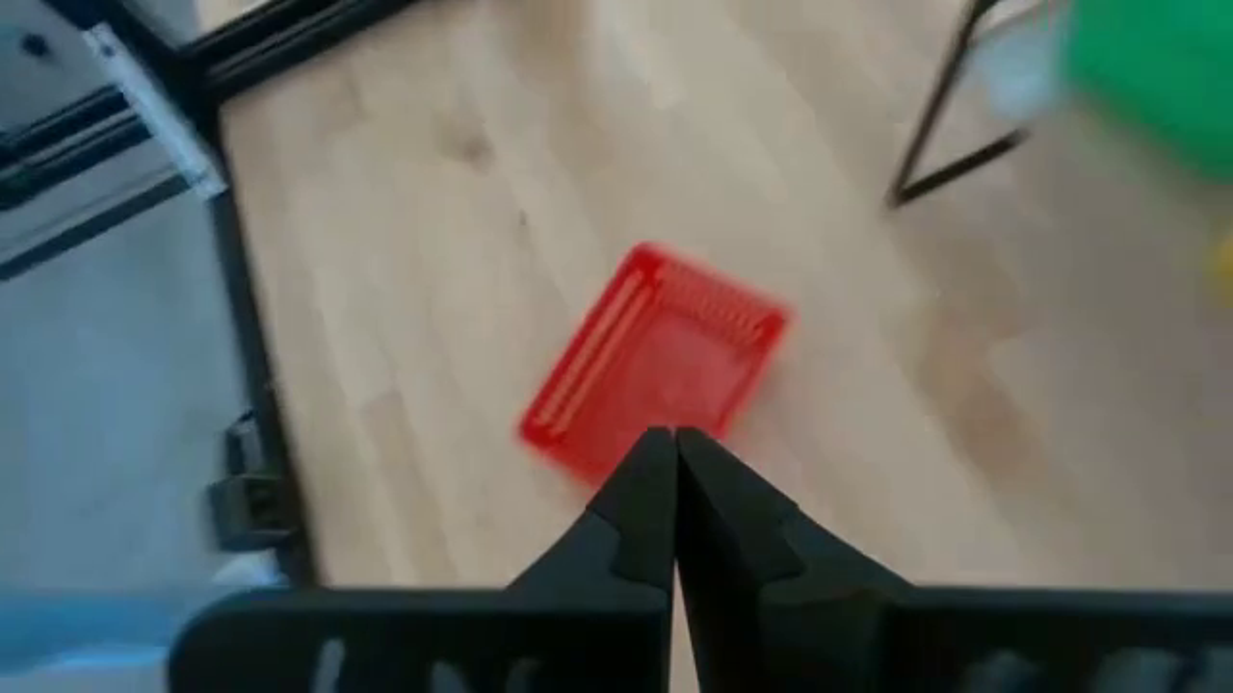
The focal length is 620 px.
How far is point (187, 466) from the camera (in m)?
1.528
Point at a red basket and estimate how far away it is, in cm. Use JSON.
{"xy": [661, 364], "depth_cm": 44.9}
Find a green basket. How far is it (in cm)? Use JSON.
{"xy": [1149, 47], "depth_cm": 25.4}
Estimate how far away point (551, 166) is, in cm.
52.6
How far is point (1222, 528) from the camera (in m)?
0.355
